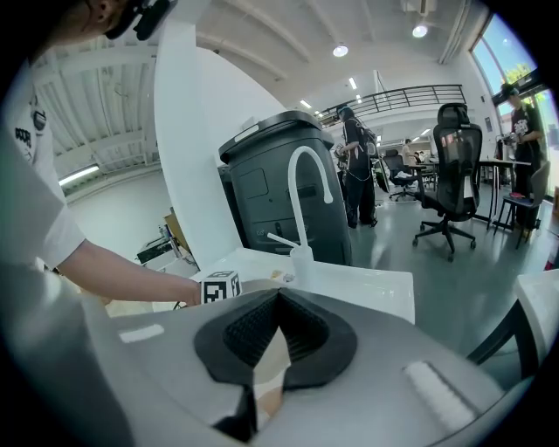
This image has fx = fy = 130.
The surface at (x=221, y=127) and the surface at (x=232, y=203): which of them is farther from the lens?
the surface at (x=221, y=127)
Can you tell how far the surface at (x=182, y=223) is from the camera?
54.0 centimeters
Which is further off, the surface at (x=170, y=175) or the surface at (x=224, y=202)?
the surface at (x=224, y=202)
